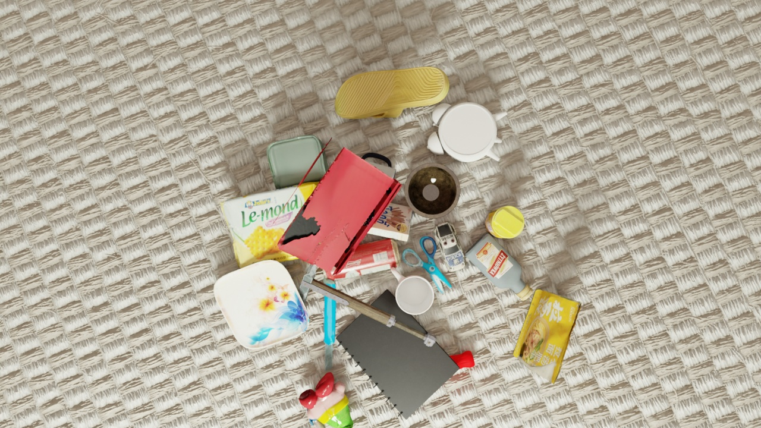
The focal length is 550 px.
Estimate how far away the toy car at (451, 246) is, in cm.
121.0
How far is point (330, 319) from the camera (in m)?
1.218
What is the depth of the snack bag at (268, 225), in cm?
120.2
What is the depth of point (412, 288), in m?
1.145
